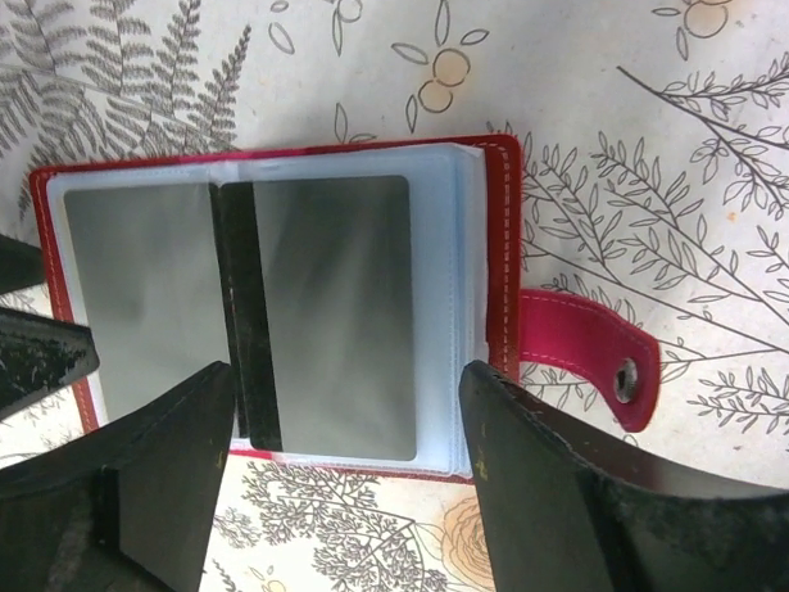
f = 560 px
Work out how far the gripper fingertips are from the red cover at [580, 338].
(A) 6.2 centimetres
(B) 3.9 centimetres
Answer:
A
